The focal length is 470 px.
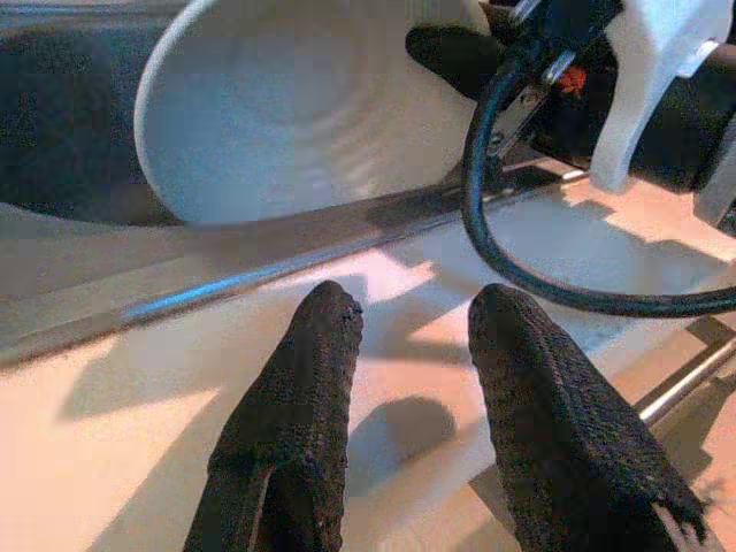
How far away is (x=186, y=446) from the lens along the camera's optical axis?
0.104m

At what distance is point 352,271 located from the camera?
154mm

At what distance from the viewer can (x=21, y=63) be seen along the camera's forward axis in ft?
1.157

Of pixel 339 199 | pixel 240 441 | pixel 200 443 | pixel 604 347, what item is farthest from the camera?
pixel 339 199

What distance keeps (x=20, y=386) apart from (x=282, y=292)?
6.6 centimetres

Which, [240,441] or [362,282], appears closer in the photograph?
[240,441]

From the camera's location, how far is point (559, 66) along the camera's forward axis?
119 millimetres

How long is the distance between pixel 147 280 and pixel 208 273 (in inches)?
0.63

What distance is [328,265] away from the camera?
153mm

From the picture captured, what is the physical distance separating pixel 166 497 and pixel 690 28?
0.525ft

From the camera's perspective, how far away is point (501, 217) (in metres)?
0.199

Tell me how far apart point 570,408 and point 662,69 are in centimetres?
10.0

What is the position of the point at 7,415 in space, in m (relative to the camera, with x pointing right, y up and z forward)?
(-0.080, -0.031, 0.102)

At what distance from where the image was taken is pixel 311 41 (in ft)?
0.620

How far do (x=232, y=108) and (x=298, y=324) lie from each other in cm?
14.1

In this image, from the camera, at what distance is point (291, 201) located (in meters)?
0.234

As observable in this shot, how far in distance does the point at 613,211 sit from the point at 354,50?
138mm

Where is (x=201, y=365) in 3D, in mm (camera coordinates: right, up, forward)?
(-42, -22, 115)

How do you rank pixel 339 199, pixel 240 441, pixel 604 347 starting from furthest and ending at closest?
pixel 339 199 > pixel 604 347 > pixel 240 441

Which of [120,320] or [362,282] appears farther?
[362,282]

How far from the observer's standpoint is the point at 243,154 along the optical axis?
0.696ft

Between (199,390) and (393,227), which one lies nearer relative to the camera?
(199,390)

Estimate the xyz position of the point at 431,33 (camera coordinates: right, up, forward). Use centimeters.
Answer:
(2.4, 9.5, 18.2)
